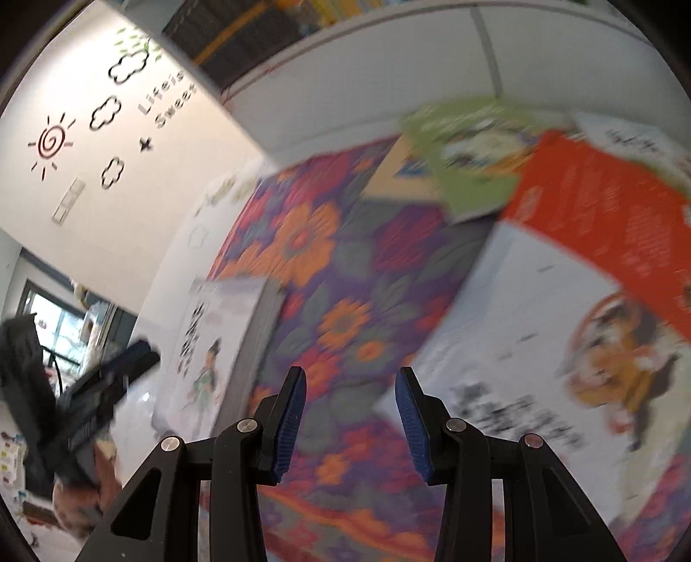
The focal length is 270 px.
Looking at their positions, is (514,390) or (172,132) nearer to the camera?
(514,390)

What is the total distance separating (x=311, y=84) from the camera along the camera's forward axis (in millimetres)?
334

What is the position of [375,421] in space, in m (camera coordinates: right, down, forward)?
(0.019, 0.082, 0.177)

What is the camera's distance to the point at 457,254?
0.200 meters

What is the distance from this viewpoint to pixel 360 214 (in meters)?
0.268

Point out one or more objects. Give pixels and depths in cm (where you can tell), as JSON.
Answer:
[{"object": "floral cloth", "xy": [341, 268], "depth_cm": 25.0}, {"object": "red band", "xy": [601, 216]}]

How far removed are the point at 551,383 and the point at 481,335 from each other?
59 millimetres

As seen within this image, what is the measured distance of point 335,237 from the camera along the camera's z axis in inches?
10.65

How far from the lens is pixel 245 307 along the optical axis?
0.262 meters

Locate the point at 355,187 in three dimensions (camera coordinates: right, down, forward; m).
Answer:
(0.008, -0.139, 0.290)

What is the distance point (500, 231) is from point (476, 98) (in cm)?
27.6

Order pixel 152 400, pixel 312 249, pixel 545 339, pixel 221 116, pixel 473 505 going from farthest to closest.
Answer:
pixel 221 116
pixel 152 400
pixel 312 249
pixel 545 339
pixel 473 505

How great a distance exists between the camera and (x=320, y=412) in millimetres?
199

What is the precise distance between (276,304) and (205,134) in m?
1.754

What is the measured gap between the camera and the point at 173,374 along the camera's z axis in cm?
29.5

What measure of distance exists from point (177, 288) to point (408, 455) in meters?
0.503

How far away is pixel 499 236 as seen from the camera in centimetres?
17.0

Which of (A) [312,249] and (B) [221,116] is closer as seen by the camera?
(A) [312,249]
